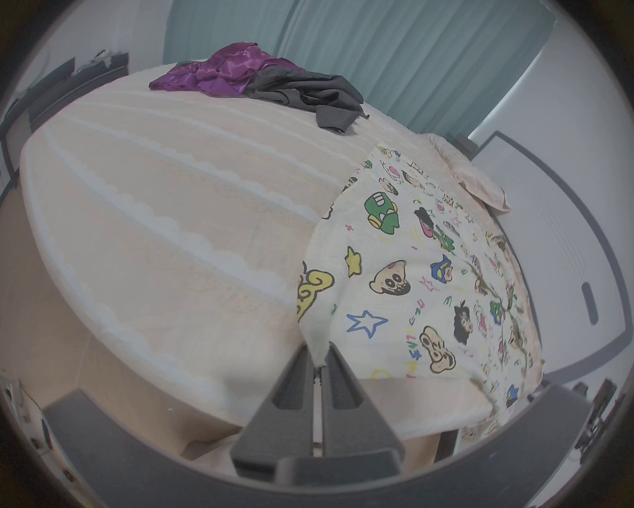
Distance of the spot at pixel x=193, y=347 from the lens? about 7.7cm
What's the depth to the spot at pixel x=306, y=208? about 15.9cm
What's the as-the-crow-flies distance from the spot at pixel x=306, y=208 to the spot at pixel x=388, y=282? about 9.8cm
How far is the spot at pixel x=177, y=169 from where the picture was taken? about 12.6cm
